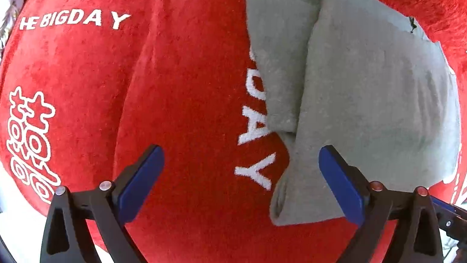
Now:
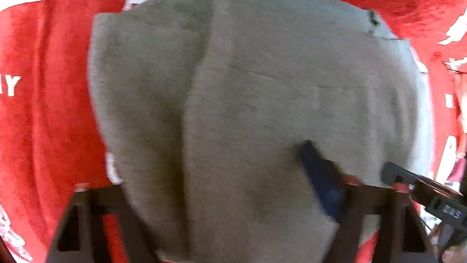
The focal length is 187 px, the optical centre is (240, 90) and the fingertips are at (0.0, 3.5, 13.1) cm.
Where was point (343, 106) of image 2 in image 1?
[398, 72]
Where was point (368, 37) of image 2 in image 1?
[410, 34]
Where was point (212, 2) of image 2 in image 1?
out of view
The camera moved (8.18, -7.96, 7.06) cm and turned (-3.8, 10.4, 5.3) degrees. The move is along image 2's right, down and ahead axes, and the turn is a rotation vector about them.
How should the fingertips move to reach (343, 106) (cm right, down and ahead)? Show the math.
Same point in image 1: (398, 72)
Lens distortion: too large to triangulate
Depth by eye ≈ 16.4 cm
Right of the camera ≈ 10.3 cm
Down from the camera ≈ 1.6 cm
From the fingertips = (right, down, depth) − fingertips = (10.3, 1.6, 16.4) − (0.0, 3.5, 13.1) = (10.3, -1.9, 3.3) cm
Between the fingers? no
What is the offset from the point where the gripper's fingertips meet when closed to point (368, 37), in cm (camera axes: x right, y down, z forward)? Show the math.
Same point in image 1: (410, 34)
Lens distortion: too large to triangulate
Depth by eye ≈ 20.5 cm
Right of the camera ≈ 17.7 cm
Down from the camera ≈ -7.4 cm
From the fingertips = (right, down, depth) − fingertips = (17.7, -7.4, 20.5) − (0.0, 3.5, 13.1) = (17.7, -10.9, 7.4) cm
Between the fingers? no
